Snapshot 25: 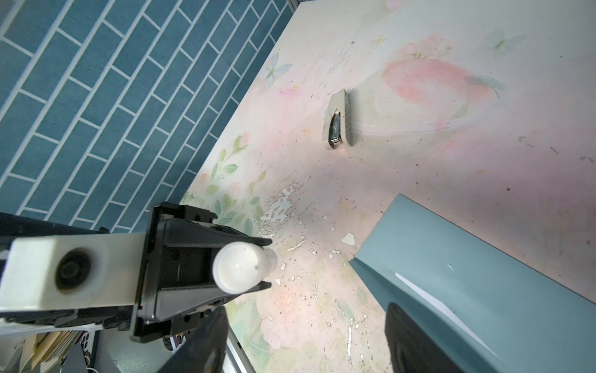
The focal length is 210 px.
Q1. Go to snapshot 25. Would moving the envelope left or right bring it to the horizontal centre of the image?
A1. Left.

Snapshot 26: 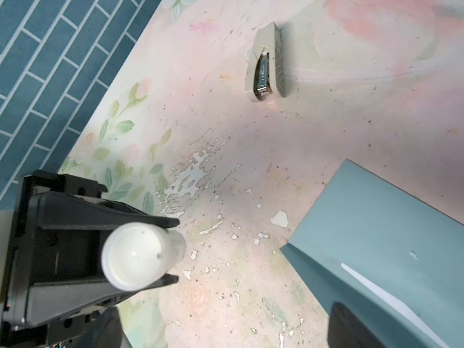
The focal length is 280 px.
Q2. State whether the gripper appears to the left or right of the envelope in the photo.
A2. Left.

